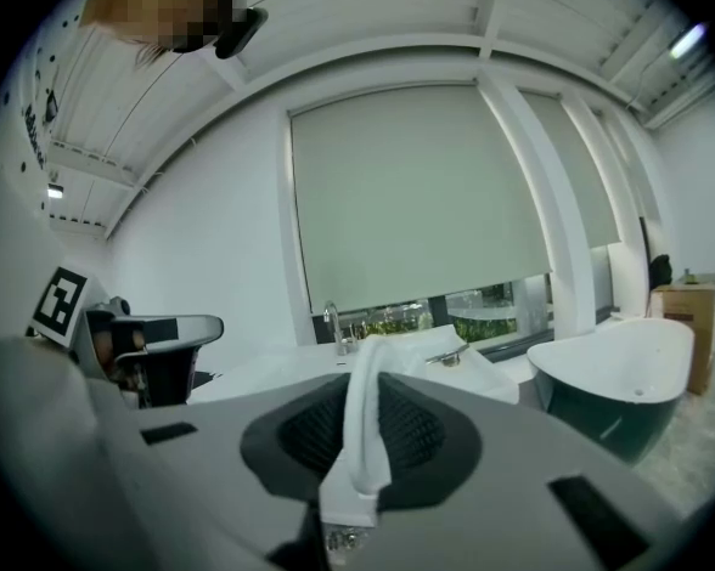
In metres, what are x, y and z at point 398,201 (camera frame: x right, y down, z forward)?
(0.230, -0.485, 0.977)

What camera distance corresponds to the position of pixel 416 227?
3.158 feet

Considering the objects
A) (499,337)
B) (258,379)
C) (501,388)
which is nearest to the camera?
(501,388)

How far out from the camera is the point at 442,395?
7.3cm

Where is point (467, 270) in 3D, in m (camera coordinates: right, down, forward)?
(0.609, -0.083, 0.917)

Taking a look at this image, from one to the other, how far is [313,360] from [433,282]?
0.733m

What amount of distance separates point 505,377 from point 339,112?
5.575ft

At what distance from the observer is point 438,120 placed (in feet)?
2.980

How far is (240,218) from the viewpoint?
957 millimetres

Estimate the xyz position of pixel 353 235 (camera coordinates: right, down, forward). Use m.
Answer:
(-0.026, -0.289, 1.028)

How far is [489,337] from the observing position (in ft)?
4.344

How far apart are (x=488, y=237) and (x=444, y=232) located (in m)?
0.267

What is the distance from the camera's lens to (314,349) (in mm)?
873

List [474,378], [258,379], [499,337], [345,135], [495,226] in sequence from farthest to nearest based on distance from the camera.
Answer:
[499,337], [345,135], [495,226], [258,379], [474,378]

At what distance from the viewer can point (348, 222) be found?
3.385 ft

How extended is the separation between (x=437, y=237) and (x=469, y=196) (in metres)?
0.338

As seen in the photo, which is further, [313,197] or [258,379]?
[313,197]

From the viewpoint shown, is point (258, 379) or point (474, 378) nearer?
point (474, 378)

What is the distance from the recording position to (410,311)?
46.38 inches

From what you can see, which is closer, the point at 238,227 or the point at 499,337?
the point at 238,227

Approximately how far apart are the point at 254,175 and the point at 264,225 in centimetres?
35.9

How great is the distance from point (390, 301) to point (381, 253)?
0.904 ft

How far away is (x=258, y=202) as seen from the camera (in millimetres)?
937
